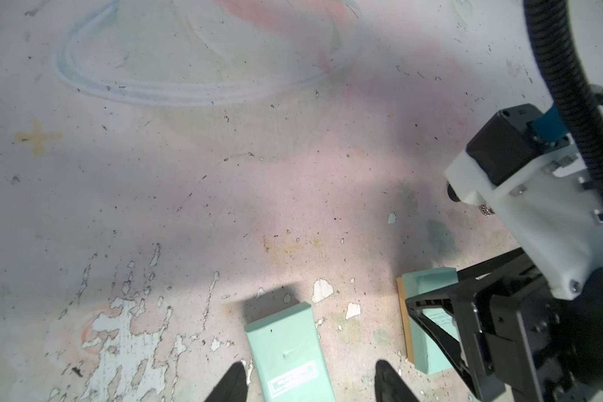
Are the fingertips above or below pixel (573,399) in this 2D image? In the 2D image, the fingertips are above pixel (573,399).
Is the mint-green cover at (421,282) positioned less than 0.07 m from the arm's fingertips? no
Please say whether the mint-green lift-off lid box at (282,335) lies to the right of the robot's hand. no
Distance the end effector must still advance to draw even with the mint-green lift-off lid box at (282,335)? Still 6 cm.
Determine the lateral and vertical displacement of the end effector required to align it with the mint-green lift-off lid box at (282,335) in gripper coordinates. Shift 2 cm left and 5 cm down.
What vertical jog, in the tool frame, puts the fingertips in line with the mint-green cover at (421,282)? Go 5 cm down.
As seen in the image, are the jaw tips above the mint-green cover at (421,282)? No.
